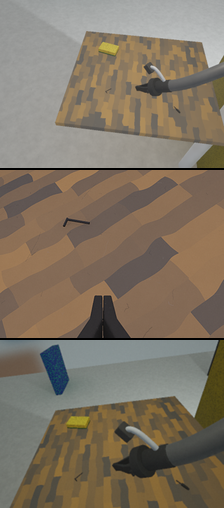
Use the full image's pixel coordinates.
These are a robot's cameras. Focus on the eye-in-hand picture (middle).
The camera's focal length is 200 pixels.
Input: Figure out the distance from the fingertips to the hex key. In cm, please.
Output: About 16.5 centimeters.
